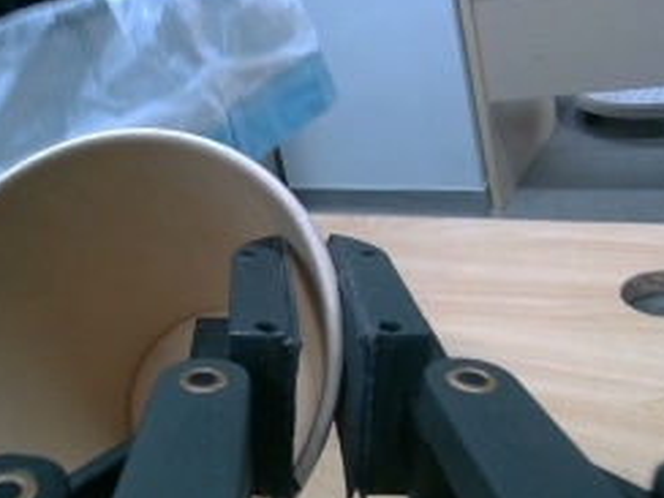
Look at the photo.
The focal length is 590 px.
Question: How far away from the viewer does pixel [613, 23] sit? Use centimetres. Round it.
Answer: 133 cm

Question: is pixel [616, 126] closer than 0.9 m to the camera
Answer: no

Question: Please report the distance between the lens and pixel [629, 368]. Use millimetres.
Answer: 351 mm

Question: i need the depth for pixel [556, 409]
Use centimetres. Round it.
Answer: 34 cm

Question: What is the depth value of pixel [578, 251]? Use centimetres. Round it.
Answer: 46 cm

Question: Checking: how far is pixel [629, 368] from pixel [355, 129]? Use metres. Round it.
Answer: 1.49 m

